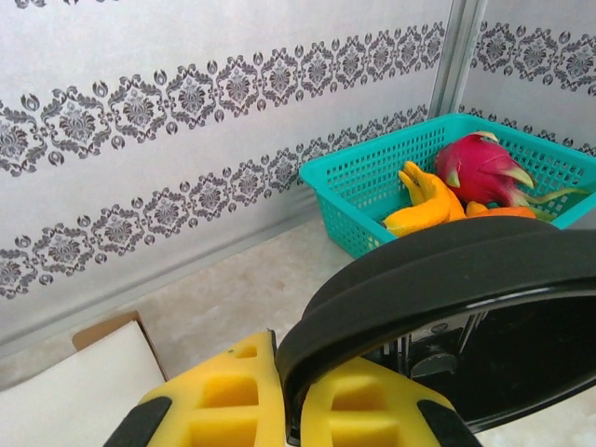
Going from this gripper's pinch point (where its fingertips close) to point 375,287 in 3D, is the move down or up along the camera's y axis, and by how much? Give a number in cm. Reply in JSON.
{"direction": "up", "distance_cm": 2.3}

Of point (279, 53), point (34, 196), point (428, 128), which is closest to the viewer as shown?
point (34, 196)

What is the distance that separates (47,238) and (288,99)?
32.9 centimetres

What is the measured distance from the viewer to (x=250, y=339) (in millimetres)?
90

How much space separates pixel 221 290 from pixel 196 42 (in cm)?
28.1

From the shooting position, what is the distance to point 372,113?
59.2 cm

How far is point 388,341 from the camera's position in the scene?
61 millimetres

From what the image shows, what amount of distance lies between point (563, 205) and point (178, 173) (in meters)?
0.52

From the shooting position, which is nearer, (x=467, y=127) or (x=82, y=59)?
(x=82, y=59)

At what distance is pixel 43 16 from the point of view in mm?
303

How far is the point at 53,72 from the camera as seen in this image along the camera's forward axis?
0.32 metres

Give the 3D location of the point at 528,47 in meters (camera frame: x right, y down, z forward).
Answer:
(0.349, -0.265, 0.534)

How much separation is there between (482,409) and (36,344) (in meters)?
0.44

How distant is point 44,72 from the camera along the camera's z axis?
320 millimetres

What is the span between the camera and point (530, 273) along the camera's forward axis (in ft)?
0.18

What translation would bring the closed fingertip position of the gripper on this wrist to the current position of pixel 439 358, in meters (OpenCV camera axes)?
(0.045, 0.007, 0.019)

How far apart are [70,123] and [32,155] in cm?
4.6

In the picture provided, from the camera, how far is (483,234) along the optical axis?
0.246 ft

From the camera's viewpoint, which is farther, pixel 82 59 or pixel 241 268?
pixel 241 268

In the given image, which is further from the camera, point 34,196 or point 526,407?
point 34,196

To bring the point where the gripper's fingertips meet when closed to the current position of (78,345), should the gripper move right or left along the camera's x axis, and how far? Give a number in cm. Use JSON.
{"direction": "left", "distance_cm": 20.1}

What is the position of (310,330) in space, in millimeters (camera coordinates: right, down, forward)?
(4, 19, 69)

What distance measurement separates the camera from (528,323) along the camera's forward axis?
10.8 cm

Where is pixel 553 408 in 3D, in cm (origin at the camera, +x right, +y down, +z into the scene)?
(23.9, 16.6, 33.1)

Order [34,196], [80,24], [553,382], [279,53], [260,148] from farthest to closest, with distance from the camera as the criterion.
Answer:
[260,148] > [279,53] > [34,196] > [80,24] > [553,382]

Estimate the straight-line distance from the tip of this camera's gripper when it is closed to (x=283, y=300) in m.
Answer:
0.35

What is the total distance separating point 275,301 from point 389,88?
388 millimetres
